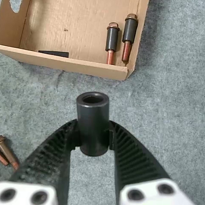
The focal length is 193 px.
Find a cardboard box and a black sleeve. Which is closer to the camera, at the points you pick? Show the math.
Cardboard box: pixel (57, 63), depth ≈ 27.7 cm
Black sleeve: pixel (93, 109), depth ≈ 11.7 cm
Comparison: 11.7 < 27.7
Closer: black sleeve
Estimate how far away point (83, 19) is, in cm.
32.8
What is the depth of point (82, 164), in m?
0.31
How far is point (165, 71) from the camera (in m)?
0.32
